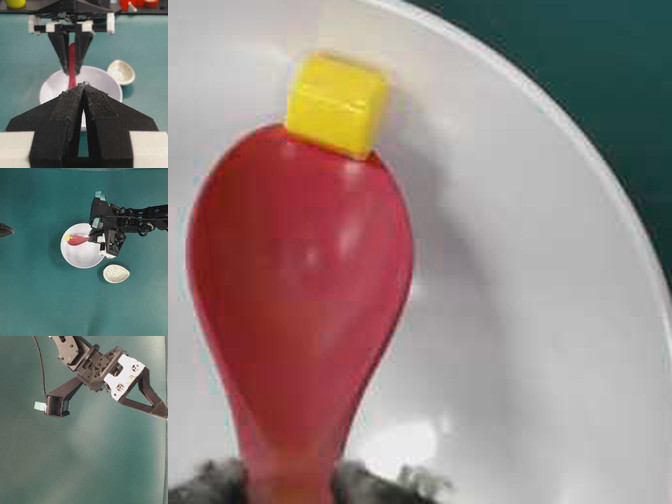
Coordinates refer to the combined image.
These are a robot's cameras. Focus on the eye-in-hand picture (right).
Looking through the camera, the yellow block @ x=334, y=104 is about 20 centimetres away.
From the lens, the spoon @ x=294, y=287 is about 19 centimetres away.
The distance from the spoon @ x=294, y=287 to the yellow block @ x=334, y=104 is 3 centimetres.
